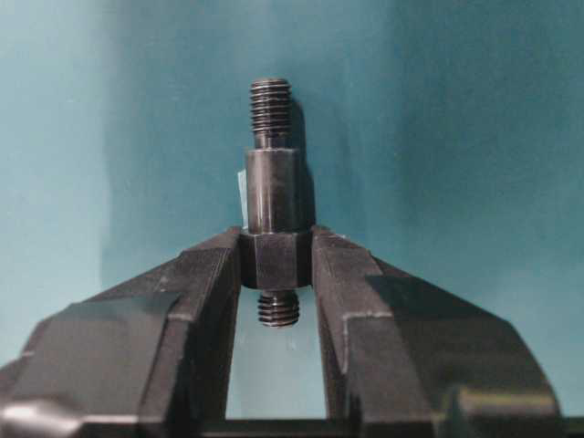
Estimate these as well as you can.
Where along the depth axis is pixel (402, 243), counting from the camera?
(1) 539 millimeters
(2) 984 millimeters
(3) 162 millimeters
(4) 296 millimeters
(3) 162 millimeters
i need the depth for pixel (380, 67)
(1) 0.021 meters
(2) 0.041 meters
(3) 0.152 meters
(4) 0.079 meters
(3) 0.152 meters
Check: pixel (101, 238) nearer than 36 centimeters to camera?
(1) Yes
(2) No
(1) Yes
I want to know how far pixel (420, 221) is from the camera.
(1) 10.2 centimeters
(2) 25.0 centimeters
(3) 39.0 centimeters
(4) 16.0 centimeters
(4) 16.0 centimeters
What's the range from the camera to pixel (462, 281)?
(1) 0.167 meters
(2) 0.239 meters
(1) 0.167 meters
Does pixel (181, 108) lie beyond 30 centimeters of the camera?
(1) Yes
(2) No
(2) No
